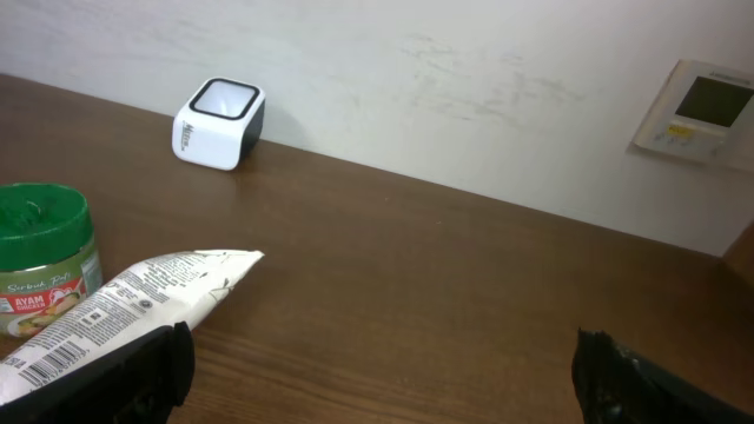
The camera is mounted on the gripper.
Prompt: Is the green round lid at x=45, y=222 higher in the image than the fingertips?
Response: Yes.

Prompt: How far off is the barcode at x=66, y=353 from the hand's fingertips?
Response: Approximately 20.2 cm.

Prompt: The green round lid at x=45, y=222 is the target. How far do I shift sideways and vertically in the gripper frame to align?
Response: Left 20.3 cm; down 3.2 cm.

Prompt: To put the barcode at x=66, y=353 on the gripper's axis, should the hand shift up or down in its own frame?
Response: Down.

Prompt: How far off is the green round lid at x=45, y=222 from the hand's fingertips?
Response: Approximately 24.6 cm.

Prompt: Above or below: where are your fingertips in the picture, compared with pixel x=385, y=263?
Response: Below.

